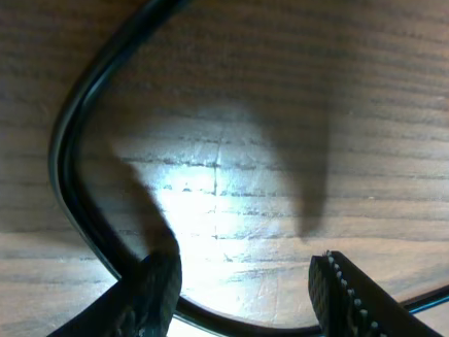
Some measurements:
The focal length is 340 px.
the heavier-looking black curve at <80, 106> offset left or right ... left: 3.2 centimeters
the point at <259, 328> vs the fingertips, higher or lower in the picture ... lower
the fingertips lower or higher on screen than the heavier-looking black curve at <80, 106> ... lower
